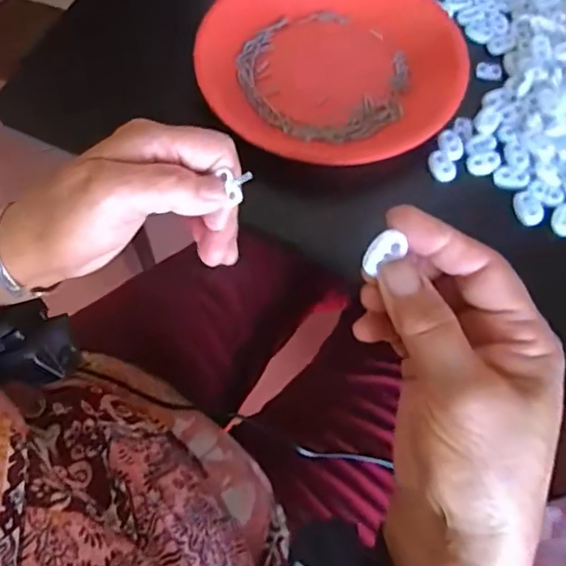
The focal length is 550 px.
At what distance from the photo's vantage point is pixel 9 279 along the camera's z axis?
0.259 m

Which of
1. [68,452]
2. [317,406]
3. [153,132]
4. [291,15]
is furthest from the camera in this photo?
[317,406]

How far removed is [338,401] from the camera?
1.698ft

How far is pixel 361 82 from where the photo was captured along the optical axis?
41.6cm

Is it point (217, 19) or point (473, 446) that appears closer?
point (473, 446)

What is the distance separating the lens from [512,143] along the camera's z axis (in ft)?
1.321

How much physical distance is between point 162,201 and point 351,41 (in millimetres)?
270

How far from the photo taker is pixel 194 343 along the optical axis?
0.513m

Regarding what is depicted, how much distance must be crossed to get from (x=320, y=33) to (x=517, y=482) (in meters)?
0.349

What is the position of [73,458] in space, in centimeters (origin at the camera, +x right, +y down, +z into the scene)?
(-11.2, 9.2, 29.3)

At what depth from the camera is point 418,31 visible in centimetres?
42.5

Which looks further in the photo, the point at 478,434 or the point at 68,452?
the point at 68,452

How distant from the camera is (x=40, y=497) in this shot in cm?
22.9

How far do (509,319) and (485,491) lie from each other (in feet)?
0.219

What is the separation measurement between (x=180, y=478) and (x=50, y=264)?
14.5 cm

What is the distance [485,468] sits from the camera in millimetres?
225

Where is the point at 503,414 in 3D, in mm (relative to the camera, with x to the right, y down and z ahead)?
(79, 47, 223)

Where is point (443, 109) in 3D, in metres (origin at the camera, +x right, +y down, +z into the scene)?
(0.108, -0.119, 0.377)

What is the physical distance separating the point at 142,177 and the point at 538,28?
355mm

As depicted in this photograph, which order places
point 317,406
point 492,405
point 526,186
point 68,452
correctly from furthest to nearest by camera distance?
point 317,406, point 526,186, point 68,452, point 492,405

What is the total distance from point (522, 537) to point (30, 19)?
65.55 inches

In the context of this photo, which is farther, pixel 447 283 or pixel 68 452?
pixel 68 452

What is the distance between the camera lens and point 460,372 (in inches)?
8.83
